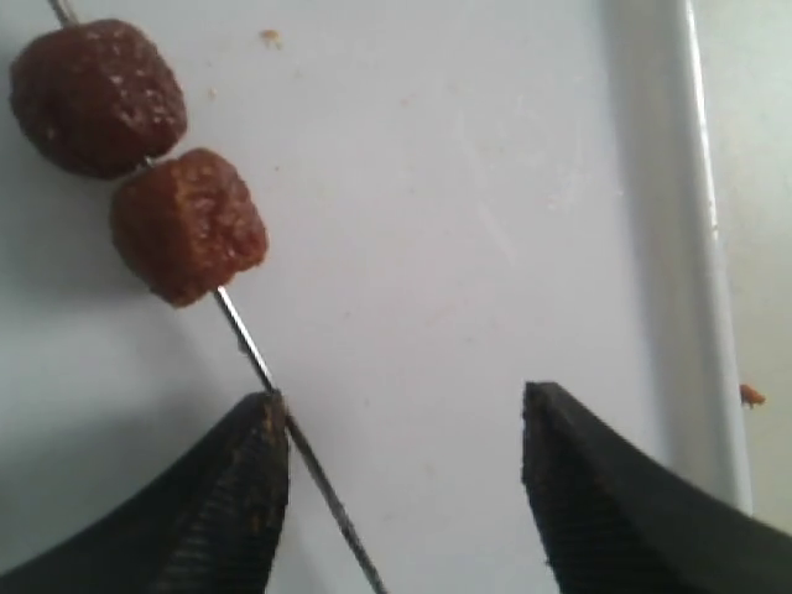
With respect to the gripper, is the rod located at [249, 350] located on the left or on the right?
Hmm, left.
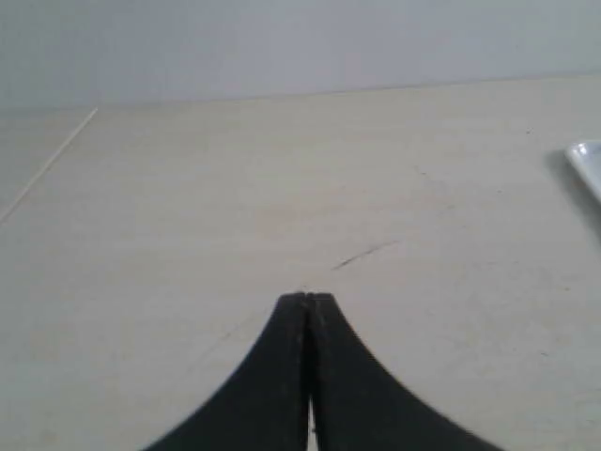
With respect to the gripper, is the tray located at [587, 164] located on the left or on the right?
Hmm, right.
